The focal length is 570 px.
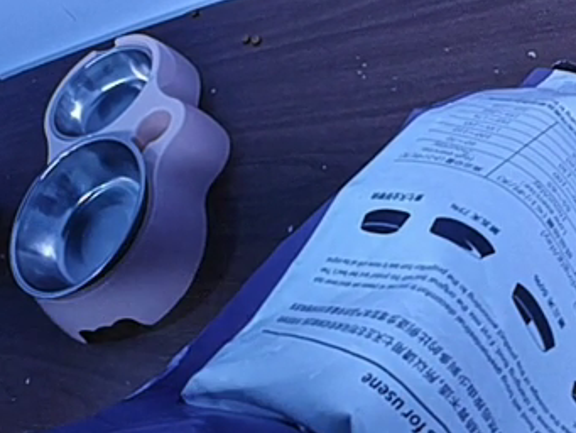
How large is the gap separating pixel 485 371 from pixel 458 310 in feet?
0.055

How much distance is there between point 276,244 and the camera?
40.4 cm

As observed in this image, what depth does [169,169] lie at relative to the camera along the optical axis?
1.385 feet

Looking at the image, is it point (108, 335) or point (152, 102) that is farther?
point (152, 102)

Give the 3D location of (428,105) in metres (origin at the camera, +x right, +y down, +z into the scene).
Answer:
(0.105, -0.081, 0.412)

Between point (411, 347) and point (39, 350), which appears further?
point (39, 350)

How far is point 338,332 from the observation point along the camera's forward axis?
13.0 cm

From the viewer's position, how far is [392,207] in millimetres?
162

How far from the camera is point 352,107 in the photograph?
0.440 metres

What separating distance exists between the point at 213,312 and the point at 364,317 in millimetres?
274

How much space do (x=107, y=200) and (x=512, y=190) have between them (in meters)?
0.363

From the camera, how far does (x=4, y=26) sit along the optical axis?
0.672 m

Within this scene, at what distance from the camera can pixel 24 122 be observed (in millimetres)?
634

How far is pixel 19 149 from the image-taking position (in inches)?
24.03

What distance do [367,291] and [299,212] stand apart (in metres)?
0.270

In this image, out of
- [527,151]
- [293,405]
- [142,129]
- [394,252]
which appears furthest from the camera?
[142,129]

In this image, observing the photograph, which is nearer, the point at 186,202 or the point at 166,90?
the point at 186,202

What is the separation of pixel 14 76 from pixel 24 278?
1.416ft

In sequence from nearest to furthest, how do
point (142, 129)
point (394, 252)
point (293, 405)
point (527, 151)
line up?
point (293, 405) < point (394, 252) < point (527, 151) < point (142, 129)

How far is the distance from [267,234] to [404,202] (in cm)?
25.3

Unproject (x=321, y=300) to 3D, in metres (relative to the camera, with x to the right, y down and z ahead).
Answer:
(0.009, 0.021, 0.143)

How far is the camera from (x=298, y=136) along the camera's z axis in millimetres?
447

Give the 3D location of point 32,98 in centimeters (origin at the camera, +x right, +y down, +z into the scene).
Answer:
(-31.5, -14.7, 65.3)
